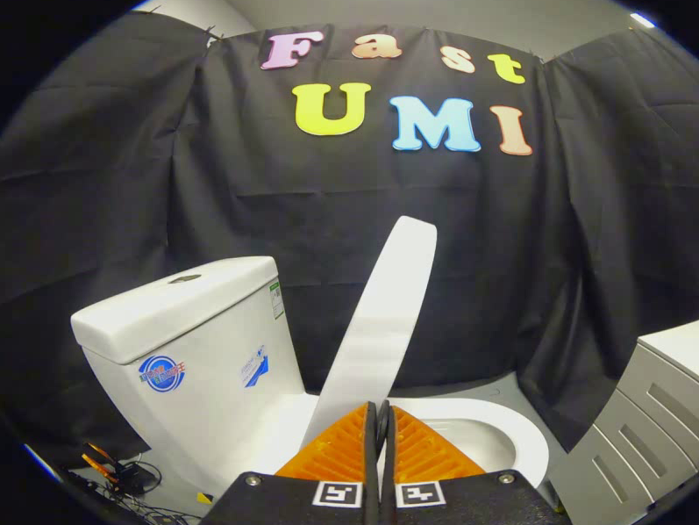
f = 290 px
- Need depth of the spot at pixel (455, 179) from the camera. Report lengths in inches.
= 40.8
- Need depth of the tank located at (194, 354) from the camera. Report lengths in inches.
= 9.7
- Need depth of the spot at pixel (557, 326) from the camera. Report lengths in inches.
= 36.2
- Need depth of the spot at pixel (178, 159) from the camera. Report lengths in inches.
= 40.8
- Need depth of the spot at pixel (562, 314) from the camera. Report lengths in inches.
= 35.8
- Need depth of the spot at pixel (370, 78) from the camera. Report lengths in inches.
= 42.1
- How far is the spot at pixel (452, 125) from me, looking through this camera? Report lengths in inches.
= 40.8
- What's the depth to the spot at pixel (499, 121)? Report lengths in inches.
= 39.8
